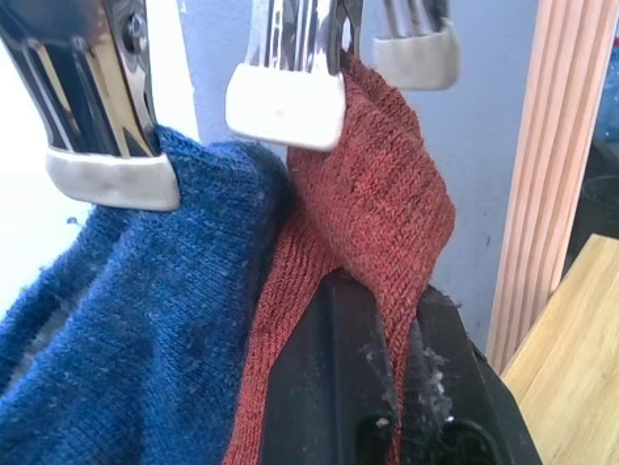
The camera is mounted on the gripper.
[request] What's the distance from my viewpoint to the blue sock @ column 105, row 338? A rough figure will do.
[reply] The camera is 9 cm from the blue sock @ column 105, row 338.
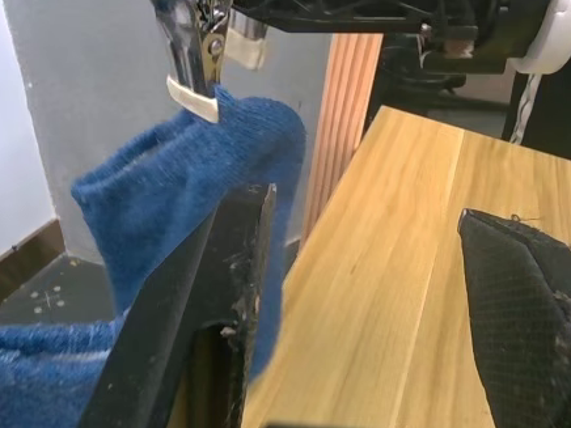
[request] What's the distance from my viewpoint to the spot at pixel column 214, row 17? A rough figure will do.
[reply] The camera is 14 cm from the spot at pixel column 214, row 17.
